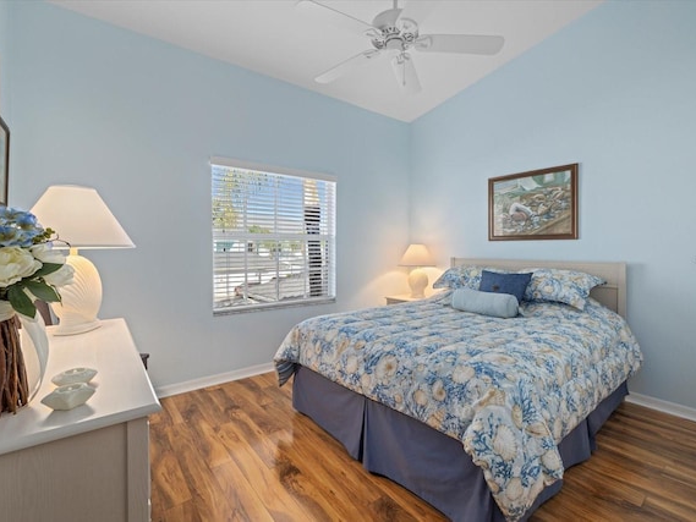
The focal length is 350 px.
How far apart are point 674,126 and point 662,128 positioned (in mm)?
66

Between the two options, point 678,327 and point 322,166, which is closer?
point 678,327

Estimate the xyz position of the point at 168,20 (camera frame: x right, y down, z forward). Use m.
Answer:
(-1.31, -1.76, 2.53)

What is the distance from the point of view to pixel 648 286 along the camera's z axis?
8.73 ft

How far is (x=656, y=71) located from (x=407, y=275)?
9.67ft

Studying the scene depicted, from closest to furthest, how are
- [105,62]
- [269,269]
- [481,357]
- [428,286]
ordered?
[481,357], [105,62], [269,269], [428,286]

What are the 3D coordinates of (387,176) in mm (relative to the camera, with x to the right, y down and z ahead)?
(479, -1037, 4259)

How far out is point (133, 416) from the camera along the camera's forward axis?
84 centimetres

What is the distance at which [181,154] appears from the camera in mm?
2831

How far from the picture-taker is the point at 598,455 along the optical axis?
2013mm

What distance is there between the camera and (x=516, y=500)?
123cm

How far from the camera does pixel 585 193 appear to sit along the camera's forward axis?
296cm

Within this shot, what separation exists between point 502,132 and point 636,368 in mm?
2368

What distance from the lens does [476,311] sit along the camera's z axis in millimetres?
2651

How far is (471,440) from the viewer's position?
131 cm

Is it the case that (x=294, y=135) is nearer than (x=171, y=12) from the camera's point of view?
No

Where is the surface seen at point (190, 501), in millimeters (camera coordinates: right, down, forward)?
(-756, 1154, 1660)

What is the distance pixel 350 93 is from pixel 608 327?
3116mm

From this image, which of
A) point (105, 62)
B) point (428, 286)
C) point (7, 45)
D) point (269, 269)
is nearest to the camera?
point (7, 45)

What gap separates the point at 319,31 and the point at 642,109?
255cm

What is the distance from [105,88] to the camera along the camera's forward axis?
2.51 m

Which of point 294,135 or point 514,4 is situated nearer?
point 514,4

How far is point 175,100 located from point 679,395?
4442mm
